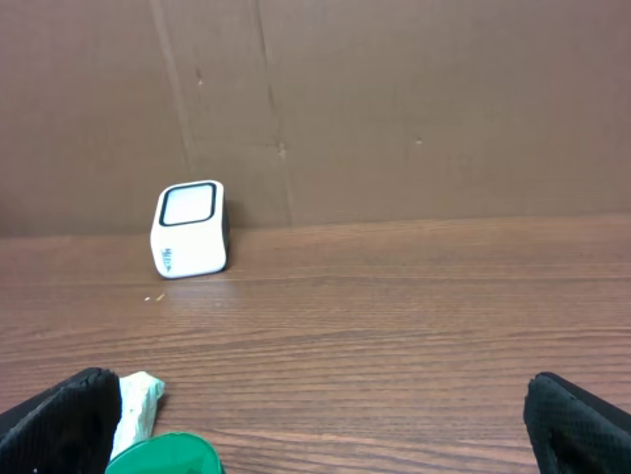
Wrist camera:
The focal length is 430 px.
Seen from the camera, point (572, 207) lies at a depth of 57.0 cm.
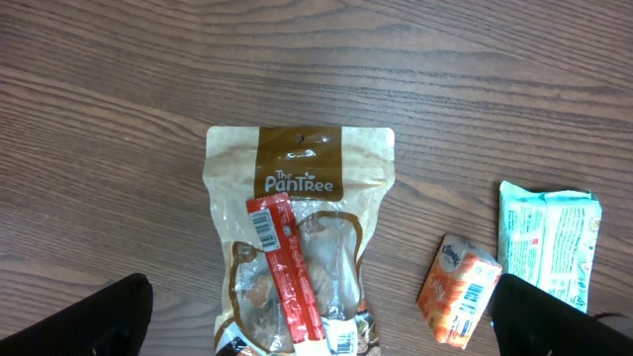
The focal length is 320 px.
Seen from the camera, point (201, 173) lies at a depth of 27.6 cm.
